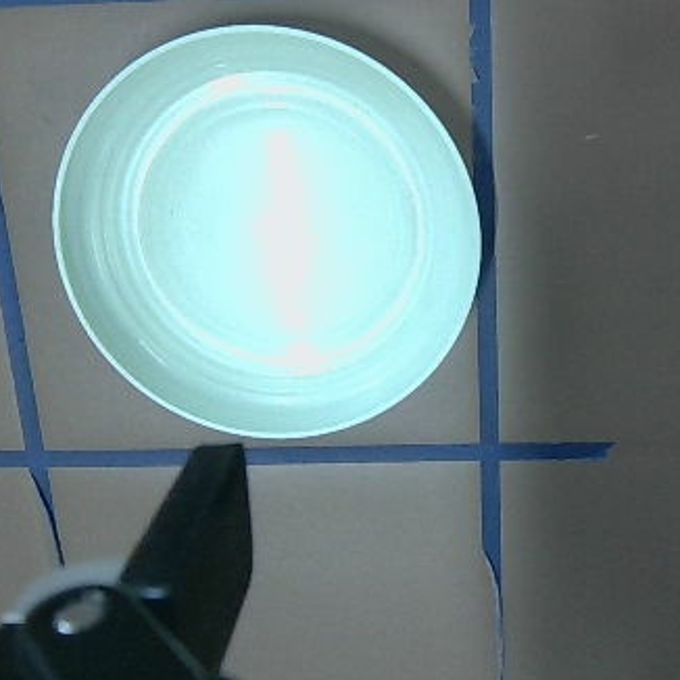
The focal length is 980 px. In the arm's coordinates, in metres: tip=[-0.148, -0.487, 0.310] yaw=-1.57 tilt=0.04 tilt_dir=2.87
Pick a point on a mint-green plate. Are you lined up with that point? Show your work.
Mint-green plate: at (270, 228)
Going straight down, the gripper lands at: (515, 150)
Gap right in the image ≈ -0.118 m
Gap up in the image ≈ -0.036 m
Image right, in the arm's axes = (cos(yaw), sin(yaw)) = (cos(-1.57), sin(-1.57)) = (0.001, -1.000)
Image up, in the arm's axes = (-sin(yaw), cos(yaw)) = (1.000, 0.001)
Move = gap right × image right + gap up × image up = -0.118 × (0.001, -1.000) + (-0.036) × (1.000, 0.001) = (-0.036, 0.118) m
Target = tip + move = (-0.148, -0.487) + (-0.036, 0.118) = (-0.184, -0.369) m
Distance to move = √((-0.036)² + 0.118²) = 0.123 m
Lined up (within 0.02 m)? 0.123 ≥ 0.02, so no
